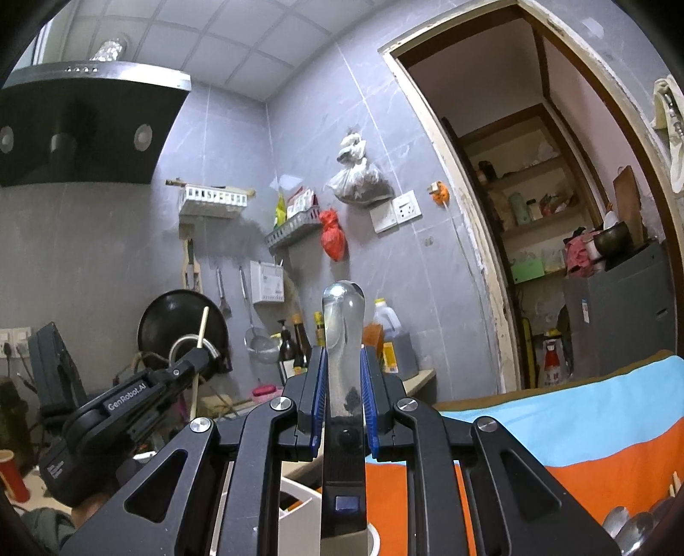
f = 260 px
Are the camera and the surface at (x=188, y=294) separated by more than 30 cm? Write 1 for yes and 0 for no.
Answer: 1
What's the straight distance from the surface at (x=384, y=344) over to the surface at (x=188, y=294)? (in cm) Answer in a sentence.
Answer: As the crow flies, the surface at (x=384, y=344) to the surface at (x=188, y=294) is 62.1 cm.
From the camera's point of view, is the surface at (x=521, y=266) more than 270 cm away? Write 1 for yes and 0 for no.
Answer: 0
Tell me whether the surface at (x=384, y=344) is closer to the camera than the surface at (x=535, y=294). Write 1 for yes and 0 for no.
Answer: 1
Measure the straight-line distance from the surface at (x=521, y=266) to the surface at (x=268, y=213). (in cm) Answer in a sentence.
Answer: Measured point to point, the surface at (x=521, y=266) and the surface at (x=268, y=213) are 162.6 cm apart.
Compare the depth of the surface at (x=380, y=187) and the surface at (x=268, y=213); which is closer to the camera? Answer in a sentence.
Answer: The surface at (x=380, y=187) and the surface at (x=268, y=213) differ in depth, and the closer of them is the surface at (x=380, y=187).
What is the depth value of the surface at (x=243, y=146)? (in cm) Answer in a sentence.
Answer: Looking through the camera, the surface at (x=243, y=146) is about 111.5 cm away.
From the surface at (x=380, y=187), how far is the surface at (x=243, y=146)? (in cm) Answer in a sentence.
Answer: Going straight from the surface at (x=380, y=187) to the surface at (x=243, y=146) covers 78.7 cm.
